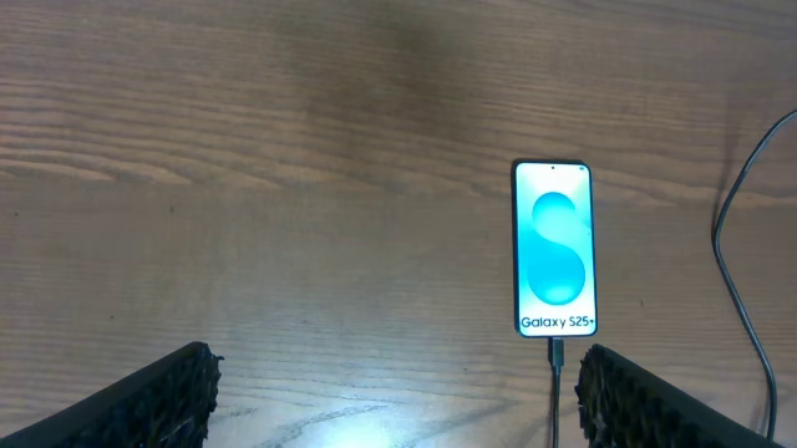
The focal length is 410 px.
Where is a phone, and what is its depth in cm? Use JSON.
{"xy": [552, 182], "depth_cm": 36.9}
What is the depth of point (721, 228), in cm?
39.8
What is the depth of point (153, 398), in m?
0.072
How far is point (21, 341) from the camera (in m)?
0.305
